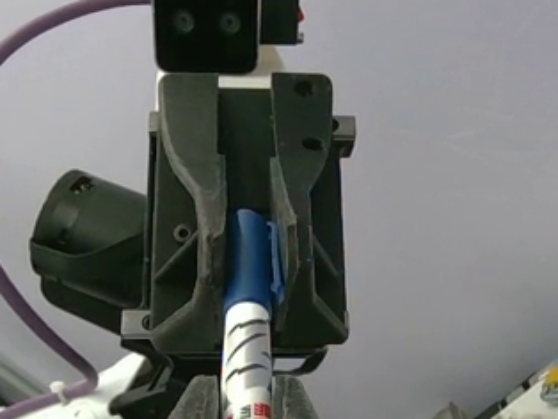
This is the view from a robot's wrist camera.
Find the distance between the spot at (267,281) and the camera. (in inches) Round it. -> 6 in
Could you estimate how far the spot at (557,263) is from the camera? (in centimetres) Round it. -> 66 cm
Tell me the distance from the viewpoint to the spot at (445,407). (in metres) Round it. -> 0.73 m
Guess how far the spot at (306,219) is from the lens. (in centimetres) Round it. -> 17 cm
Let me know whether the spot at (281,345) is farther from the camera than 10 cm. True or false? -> True
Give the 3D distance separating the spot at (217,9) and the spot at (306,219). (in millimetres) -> 140 mm
